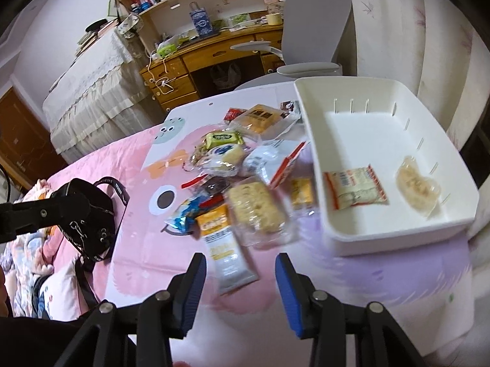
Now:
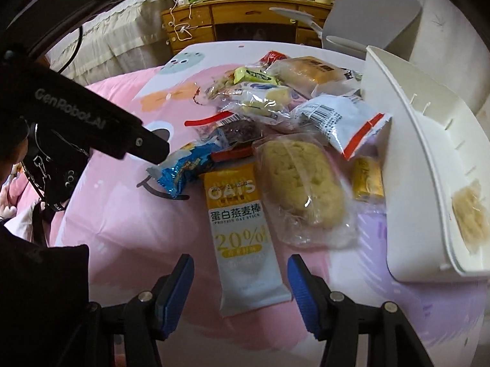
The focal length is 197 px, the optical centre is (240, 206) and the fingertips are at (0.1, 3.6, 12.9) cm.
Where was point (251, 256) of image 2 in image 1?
[229, 256]
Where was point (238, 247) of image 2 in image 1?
[221, 253]
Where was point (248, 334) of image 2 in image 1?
[235, 305]
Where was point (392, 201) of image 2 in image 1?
[319, 203]
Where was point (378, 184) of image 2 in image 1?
[307, 194]
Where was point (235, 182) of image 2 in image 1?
[215, 218]
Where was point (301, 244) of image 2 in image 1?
[255, 245]
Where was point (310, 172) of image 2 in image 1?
[253, 202]
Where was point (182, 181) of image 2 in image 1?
[187, 224]
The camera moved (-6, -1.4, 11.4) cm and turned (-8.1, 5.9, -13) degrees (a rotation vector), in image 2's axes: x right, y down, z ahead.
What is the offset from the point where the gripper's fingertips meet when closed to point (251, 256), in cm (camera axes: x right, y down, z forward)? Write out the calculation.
Same point in image 1: (229, 256)
Lens distortion: small
Corrected for the turn = (229, 256) rotated by (8.1, -5.9, 13) degrees = (201, 222)
Parallax in x = 201 - 251 = -50 px
Pixels from centre = 201 - 240 = -39 px
Depth = (focal length × move right - pixels from centre × move ahead) / parallax = (197 × (-6) - (-39) × 11.4) / (-50) = (-1182 - (-444.6)) / (-50) = -737.4 / (-50) = 14.7 cm
Right of the camera = (x - centre x) × depth / focal length = (251 - 240) × 14.7 / 197 = 0.8 cm
Down from the camera = (y - centre y) × depth / focal length = (256 - 206) × 14.7 / 197 = 3.7 cm
Offset = (right, down, depth) - fingertips = (0.8, 3.7, 14.7) - (0.1, 3.6, 12.9) = (0.7, 0.1, 1.8) cm
Between the fingers? no
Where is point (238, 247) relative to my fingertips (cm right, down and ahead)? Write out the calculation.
Same point in image 1: (221, 253)
Lens distortion: small
Corrected for the turn = (221, 253) rotated by (8.1, -5.9, 13) degrees = (194, 217)
Parallax in x = 194 - 238 = -44 px
Pixels from centre = 194 - 240 = -46 px
Depth = (focal length × move right - pixels from centre × move ahead) / parallax = (197 × (-6) - (-46) × 11.4) / (-44) = (-1182 - (-524.4)) / (-44) = -657.6 / (-44) = 14.9 cm
Right of the camera = (x - centre x) × depth / focal length = (238 - 240) × 14.9 / 197 = -0.2 cm
Down from the camera = (y - centre y) × depth / focal length = (247 - 206) × 14.9 / 197 = 3.1 cm
Offset = (right, down, depth) - fingertips = (-0.2, 3.1, 14.9) - (0.1, 3.6, 12.9) = (-0.3, -0.5, 2.0) cm
Between the fingers? no
